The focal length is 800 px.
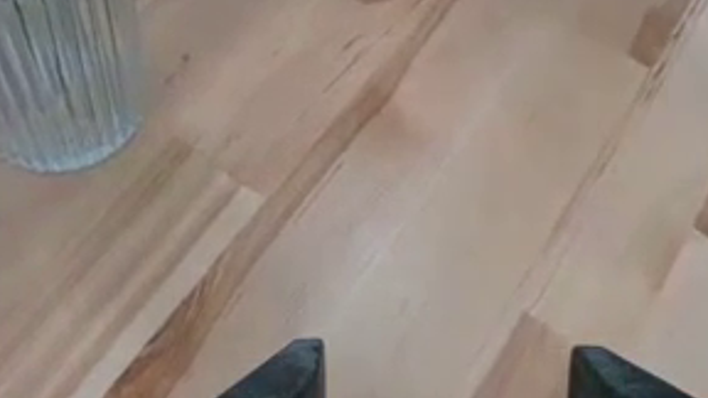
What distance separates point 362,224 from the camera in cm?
27.5

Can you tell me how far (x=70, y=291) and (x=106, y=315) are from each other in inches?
0.55

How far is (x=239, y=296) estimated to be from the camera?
256mm

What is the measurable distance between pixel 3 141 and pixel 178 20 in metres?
0.080

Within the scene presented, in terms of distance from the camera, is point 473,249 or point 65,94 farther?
point 473,249

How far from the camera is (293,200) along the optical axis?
275mm

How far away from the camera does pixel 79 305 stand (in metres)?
0.247

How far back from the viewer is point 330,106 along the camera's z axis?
29.5cm

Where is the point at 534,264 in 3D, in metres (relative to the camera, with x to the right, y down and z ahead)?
(0.064, 0.023, 0.278)

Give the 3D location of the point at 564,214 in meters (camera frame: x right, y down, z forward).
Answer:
(0.077, 0.006, 0.289)

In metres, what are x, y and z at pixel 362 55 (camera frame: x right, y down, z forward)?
(0.004, -0.054, 0.307)

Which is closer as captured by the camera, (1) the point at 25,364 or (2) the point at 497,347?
(1) the point at 25,364

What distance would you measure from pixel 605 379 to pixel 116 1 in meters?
0.182

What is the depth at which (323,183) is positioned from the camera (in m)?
0.280

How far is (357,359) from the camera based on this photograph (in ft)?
0.829

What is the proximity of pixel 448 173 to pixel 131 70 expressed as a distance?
114 mm

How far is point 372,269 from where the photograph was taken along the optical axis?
268 millimetres

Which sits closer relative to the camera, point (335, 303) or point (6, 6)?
point (6, 6)

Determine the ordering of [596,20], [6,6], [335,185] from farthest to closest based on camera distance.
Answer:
[596,20] → [335,185] → [6,6]

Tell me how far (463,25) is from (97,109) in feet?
0.488

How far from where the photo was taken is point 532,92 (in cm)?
31.2

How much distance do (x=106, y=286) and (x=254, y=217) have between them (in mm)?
52

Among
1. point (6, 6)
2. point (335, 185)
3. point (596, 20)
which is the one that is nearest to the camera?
point (6, 6)
